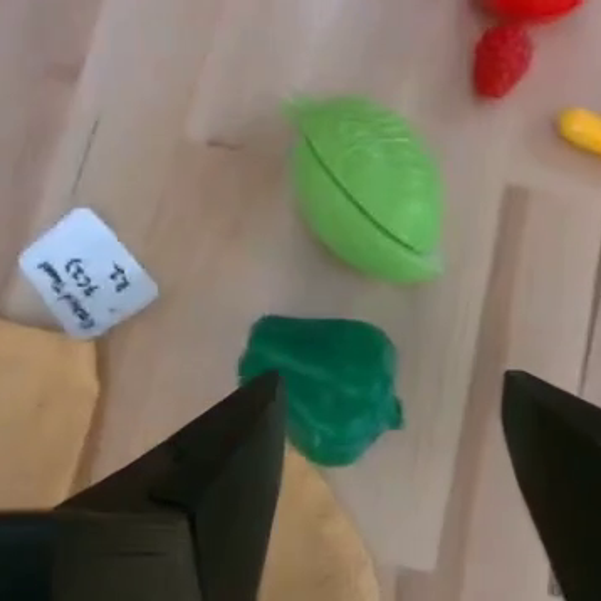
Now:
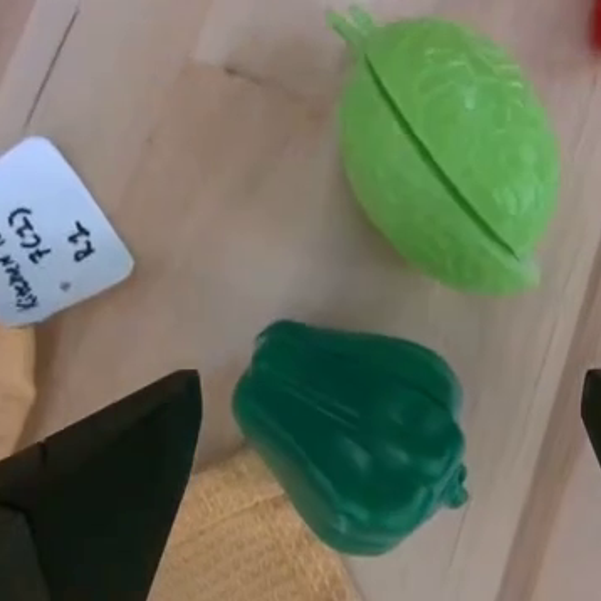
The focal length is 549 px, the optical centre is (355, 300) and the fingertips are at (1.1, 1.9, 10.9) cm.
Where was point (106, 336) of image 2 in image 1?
[143, 341]
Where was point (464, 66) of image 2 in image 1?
[366, 133]
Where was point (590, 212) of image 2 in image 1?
[486, 217]
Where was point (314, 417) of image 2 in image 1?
[294, 373]
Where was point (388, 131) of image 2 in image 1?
[322, 181]
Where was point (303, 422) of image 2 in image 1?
[287, 377]
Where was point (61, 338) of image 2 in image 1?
[111, 346]
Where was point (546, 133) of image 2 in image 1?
[429, 170]
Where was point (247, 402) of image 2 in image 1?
[248, 370]
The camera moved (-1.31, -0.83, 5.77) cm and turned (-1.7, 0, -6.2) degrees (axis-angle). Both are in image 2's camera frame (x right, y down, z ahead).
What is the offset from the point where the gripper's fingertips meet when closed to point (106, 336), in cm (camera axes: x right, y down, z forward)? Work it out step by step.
In image 1: (143, 341)
Lens distortion: small
Without the rotation = (143, 341) rotated by (1.7, 0, 6.2) degrees = (141, 302)
Parallax in x = 141 − 106 = 35 px
Pixels from centre = 141 − 355 = -214 px
Depth = (focal length × move right − pixels from centre × move ahead) ÷ parallax = (549 × (-1.31) − (-214) × 5.77) ÷ 35 = (-719.19 − (-1234.78)) ÷ 35 = 515.59 ÷ 35 = 14.7 cm
Right of the camera = (x − centre x) × depth ÷ focal length = (106 − 355) × 14.7 ÷ 549 = -6.7 cm
Down from the camera = (y − centre y) × depth ÷ focal length = (336 − 300) × 14.7 ÷ 549 = 1.0 cm
From the fingertips = (right, down, depth) − fingertips = (-6.7, 1.0, 14.7) − (1.1, 1.9, 10.9) = (-7.8, -0.9, 3.8) cm
Between the fingers? no
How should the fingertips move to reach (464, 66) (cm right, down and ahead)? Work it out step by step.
In image 1: (366, 133)
Lens distortion: small
Without the rotation = (366, 133) rotated by (1.7, 0, 6.2) degrees = (385, 117)
Parallax in x = 385 − 464 = -79 px
Pixels from centre = 385 − 355 = 30 px
Depth = (focal length × move right − pixels from centre × move ahead) ÷ parallax = (549 × (-1.31) − 30 × 5.77) ÷ (-79) = (-719.19 − 173.1) ÷ (-79) = -892.29 ÷ (-79) = 11.3 cm
Right of the camera = (x − centre x) × depth ÷ focal length = (464 − 355) × 11.3 ÷ 549 = 2.2 cm
Down from the camera = (y − centre y) × depth ÷ focal length = (66 − 300) × 11.3 ÷ 549 = -4.8 cm
From the fingertips = (right, down, depth) − fingertips = (2.2, -4.8, 11.3) − (1.1, 1.9, 10.9) = (1.1, -6.7, 0.4) cm
Between the fingers? no
